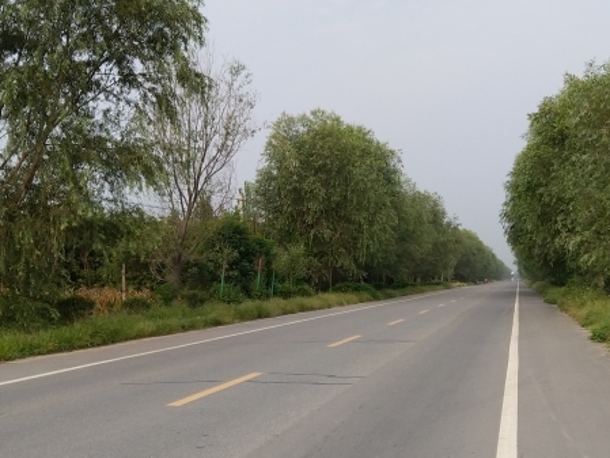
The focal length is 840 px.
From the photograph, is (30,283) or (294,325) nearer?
(30,283)

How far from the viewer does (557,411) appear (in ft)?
33.0

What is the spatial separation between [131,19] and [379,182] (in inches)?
1257

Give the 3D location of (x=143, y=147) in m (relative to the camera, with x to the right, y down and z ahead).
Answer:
(-3.87, -1.96, 19.98)

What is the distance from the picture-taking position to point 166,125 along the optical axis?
2327 cm

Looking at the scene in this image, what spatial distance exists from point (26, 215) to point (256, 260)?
1944 cm

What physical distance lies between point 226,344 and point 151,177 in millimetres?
4432

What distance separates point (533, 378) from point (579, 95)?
2116 centimetres

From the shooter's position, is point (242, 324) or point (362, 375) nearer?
point (362, 375)

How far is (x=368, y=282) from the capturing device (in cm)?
6539

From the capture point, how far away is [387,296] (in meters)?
61.7

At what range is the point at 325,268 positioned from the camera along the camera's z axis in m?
48.9

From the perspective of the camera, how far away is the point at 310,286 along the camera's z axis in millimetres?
46762

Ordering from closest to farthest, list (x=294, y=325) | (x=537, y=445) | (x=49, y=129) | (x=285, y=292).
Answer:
(x=537, y=445) < (x=49, y=129) < (x=294, y=325) < (x=285, y=292)

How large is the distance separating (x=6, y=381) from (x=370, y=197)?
35.4 meters

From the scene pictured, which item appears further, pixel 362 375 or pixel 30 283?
pixel 30 283

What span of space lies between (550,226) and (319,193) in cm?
1206

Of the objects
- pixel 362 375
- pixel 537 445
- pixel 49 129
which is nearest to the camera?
pixel 537 445

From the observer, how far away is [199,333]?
2262 centimetres

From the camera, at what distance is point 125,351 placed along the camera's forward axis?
17352mm

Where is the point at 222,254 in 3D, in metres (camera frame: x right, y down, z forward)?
(-3.33, 1.03, 33.64)

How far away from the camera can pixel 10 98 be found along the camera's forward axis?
17.5m

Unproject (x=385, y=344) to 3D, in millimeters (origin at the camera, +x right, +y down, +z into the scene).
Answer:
(1798, 2583, 18800)
